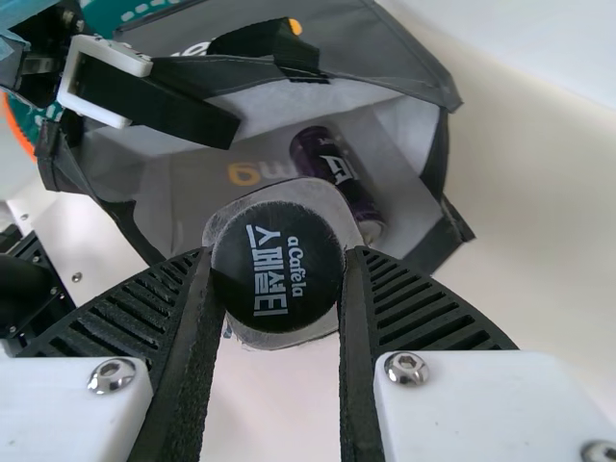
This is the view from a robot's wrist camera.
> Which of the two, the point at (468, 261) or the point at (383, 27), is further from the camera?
The point at (468, 261).
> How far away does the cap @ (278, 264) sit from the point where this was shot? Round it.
11 centimetres.
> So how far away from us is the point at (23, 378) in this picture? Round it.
6 centimetres.
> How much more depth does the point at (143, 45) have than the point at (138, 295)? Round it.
34 centimetres.
